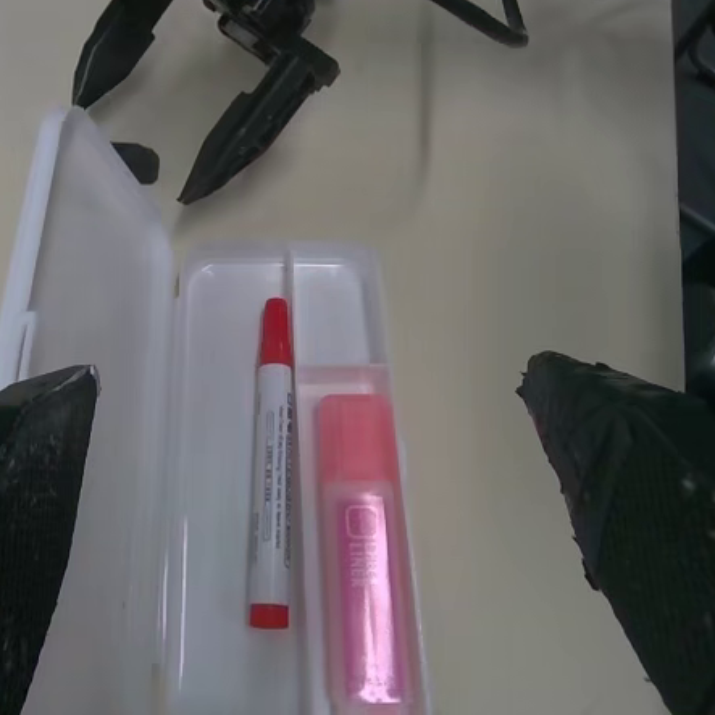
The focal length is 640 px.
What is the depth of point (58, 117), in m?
0.192
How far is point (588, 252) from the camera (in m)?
0.289
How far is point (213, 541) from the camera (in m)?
0.230
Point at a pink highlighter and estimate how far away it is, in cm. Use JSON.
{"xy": [363, 562], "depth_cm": 21.6}
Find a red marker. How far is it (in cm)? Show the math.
Position in the image: (271, 472)
Opposite edges: (267, 628), (275, 299)
Size in the image = √((275 - 267)² + (628 - 299)²) = 329 px
Physical size ≈ 12.5 cm
Depth = focal length × physical size / size in the image = 640 × 12.5 / 329 = 24.3 cm
